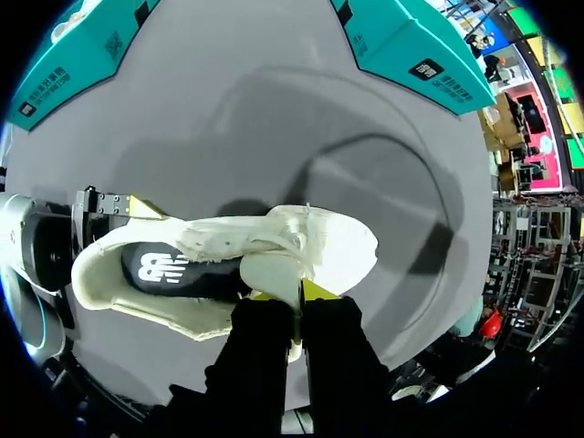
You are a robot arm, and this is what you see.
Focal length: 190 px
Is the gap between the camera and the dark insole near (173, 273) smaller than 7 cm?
no
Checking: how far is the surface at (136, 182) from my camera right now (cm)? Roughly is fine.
About 17 cm from the camera.
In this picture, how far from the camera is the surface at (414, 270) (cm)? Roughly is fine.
That's 28 cm.
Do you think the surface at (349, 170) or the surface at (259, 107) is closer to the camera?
The surface at (259, 107) is closer to the camera.
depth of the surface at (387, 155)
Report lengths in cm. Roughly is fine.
Its depth is about 26 cm.
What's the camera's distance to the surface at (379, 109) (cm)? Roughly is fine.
That's 26 cm.
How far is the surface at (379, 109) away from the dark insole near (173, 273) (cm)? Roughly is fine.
They're about 35 cm apart.
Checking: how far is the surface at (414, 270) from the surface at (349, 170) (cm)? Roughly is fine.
Approximately 22 cm.
